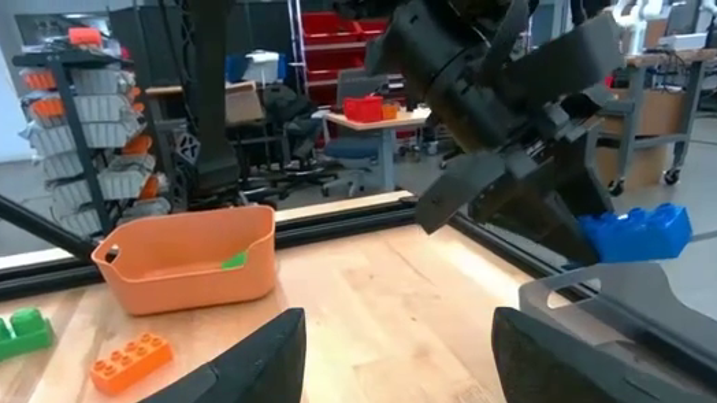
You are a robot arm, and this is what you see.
If the picture were mirrored horizontally, on which side of the blue block at (x=641, y=235) would the small green block at (x=238, y=259) show up, right or left?
=> right
If the picture were flipped upside down, would the orange block at (x=132, y=362) be below the small green block at (x=238, y=259)?
=> no
Suppose a bug flipped the camera feed horizontally. Would the small green block at (x=238, y=259) then show up to the right or left of the blue block at (x=641, y=235)?
=> right
In a camera frame with z pointing forward, is the z-offset from the blue block at (x=641, y=235) to the small green block at (x=238, y=259) negative or positive?
=> positive
A graduated filter darkens the photo progressively toward its bottom edge. Which of the blue block at (x=641, y=235) or the orange block at (x=132, y=362) gets darkened more?
=> the orange block
